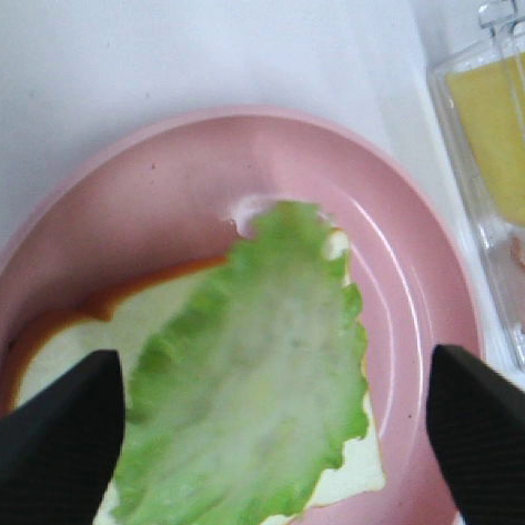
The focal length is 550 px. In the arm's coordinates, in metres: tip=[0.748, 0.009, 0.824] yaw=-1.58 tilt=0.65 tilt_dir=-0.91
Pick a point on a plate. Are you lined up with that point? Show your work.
Plate: at (167, 197)
Where the gripper would land, going straight down: (174, 347)
Gap right in the image ≈ 0.007 m
Gap up in the image ≈ 0.049 m
Image right, in the arm's axes = (cos(yaw), sin(yaw)) = (cos(-1.58), sin(-1.58)) = (-0.009, -1.000)
Image up, in the arm's axes = (-sin(yaw), cos(yaw)) = (1.000, -0.009)
Move = gap right × image right + gap up × image up = 0.007 × (-0.009, -1.000) + 0.049 × (1.000, -0.009) = (0.049, -0.007) m
New position = tip + move = (0.748, 0.009) + (0.049, -0.007) = (0.797, 0.002) m
Distance to move = √(0.049² + (-0.007)²) = 0.049 m
Lined up (within 0.02 m)? 0.049 ≥ 0.02, so no
